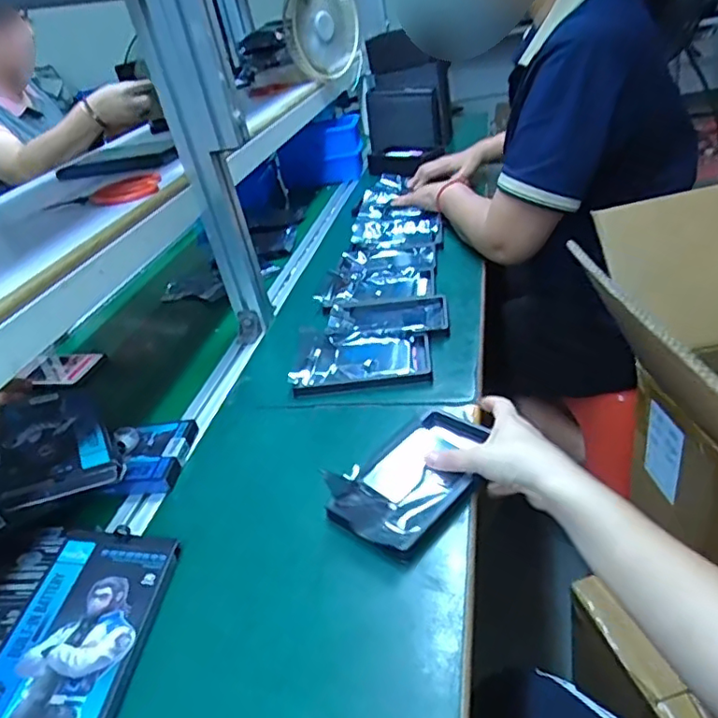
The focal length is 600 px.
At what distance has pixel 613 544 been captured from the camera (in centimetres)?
44.0

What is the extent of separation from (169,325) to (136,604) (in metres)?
1.103

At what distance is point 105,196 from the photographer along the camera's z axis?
69.0 cm

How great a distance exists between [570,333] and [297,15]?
2.879 feet

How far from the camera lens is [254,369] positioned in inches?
30.23

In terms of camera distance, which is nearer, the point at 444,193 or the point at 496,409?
the point at 496,409

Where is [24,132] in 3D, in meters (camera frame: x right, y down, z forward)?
(-0.825, -0.559, 1.472)

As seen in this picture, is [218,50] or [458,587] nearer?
[458,587]

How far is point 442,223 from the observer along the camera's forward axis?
1.044 meters

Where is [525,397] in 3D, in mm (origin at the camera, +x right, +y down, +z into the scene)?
(304, 71, 1086)

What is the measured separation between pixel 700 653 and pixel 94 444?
20.91 inches

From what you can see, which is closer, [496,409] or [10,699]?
[10,699]

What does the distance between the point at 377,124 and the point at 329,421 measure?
1.057 metres

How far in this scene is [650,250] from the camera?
75.7cm

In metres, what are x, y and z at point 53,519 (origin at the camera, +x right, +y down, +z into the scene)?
(-0.291, 0.153, 0.569)

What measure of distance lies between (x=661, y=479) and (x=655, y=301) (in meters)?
0.320

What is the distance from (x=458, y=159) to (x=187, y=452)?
2.777 ft

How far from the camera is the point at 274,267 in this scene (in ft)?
3.415

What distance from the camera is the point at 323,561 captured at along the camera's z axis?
0.486 metres

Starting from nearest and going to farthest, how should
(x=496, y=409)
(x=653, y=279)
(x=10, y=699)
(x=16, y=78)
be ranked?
(x=10, y=699) → (x=496, y=409) → (x=653, y=279) → (x=16, y=78)

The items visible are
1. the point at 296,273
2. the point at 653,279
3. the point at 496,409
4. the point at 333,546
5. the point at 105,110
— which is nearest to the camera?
the point at 333,546

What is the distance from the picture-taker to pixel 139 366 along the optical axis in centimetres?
153.9

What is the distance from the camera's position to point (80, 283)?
0.552m
